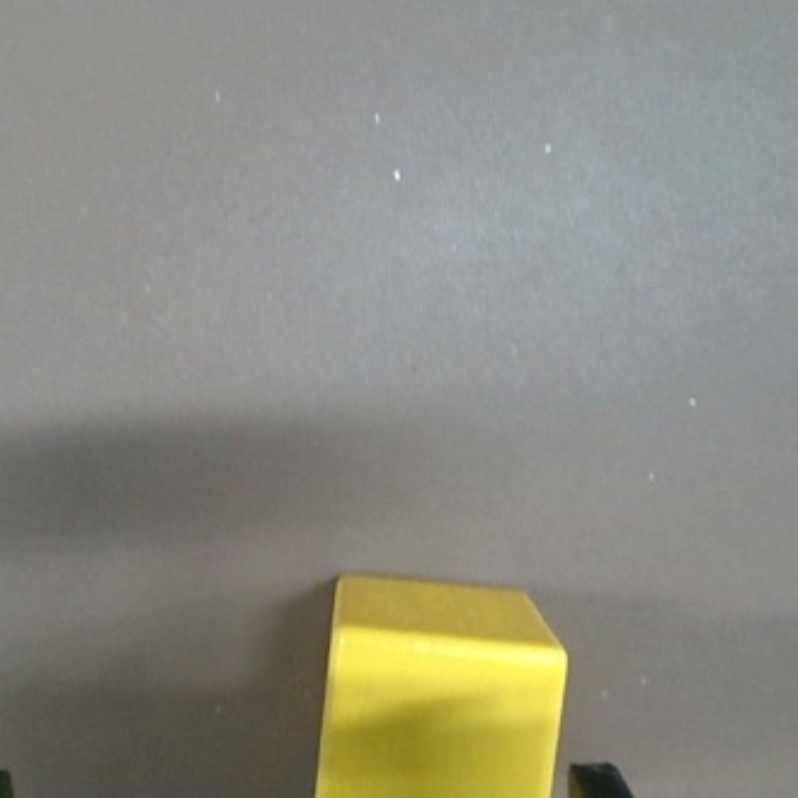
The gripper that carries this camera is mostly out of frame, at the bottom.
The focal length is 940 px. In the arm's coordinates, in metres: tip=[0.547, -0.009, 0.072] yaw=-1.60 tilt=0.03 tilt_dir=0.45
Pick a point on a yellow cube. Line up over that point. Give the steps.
Yellow cube: at (442, 711)
Going straight down, the gripper lands at: (313, 658)
Offset right in the image ≈ 0.028 m
Offset up in the image ≈ 0.003 m
Image right, in the arm's axes = (cos(yaw), sin(yaw)) = (cos(-1.60), sin(-1.60)) = (-0.029, -1.000)
Image up, in the arm's axes = (-sin(yaw), cos(yaw)) = (1.000, -0.029)
Move = offset right × image right + offset up × image up = 0.028 × (-0.029, -1.000) + 0.003 × (1.000, -0.029) = (0.002, -0.028) m
Goal = tip + move = (0.547, -0.009) + (0.002, -0.028) = (0.549, -0.037) m
Length of the move = √(0.002² + (-0.028)²) = 0.028 m
Lined up before the move (within 0.02 m)? 0.028 ≥ 0.02, so no
